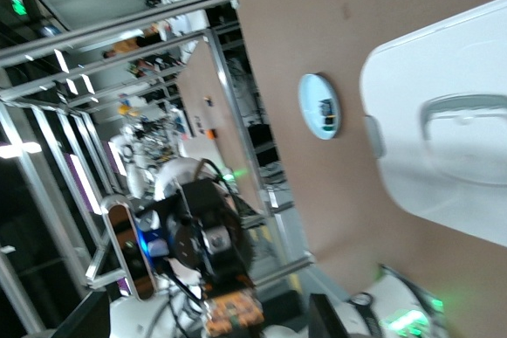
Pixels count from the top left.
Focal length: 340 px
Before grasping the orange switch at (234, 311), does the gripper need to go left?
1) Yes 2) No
2) No
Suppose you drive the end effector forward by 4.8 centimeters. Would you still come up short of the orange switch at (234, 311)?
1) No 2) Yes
2) Yes
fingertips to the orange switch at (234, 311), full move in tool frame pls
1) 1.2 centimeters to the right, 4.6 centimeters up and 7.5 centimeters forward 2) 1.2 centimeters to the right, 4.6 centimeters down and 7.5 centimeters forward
2) 1.2 centimeters to the right, 4.6 centimeters down and 7.5 centimeters forward
